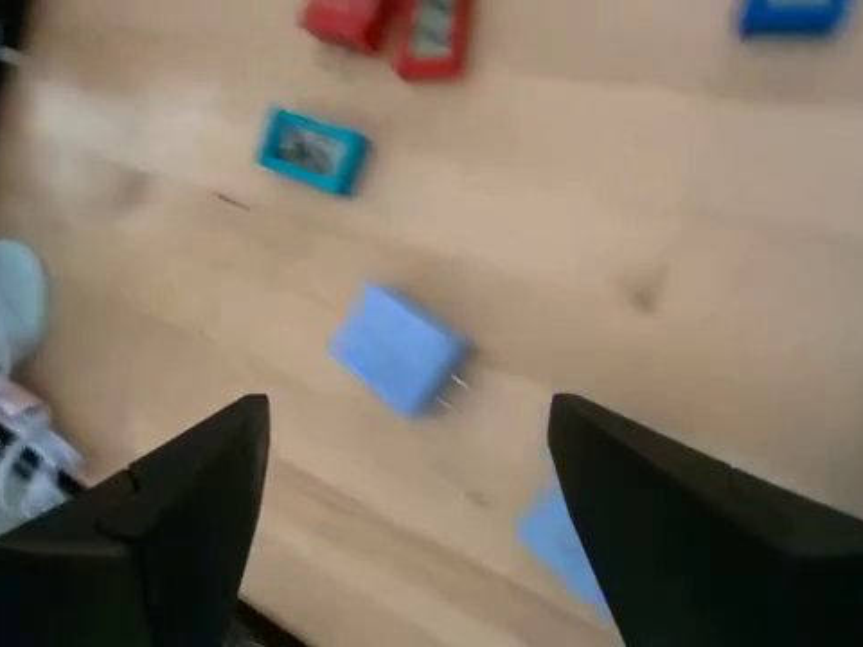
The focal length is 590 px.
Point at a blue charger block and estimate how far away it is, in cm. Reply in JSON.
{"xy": [398, 349], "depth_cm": 28.1}
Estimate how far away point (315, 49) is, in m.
0.345
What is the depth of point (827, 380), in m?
0.224
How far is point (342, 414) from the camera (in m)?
0.326
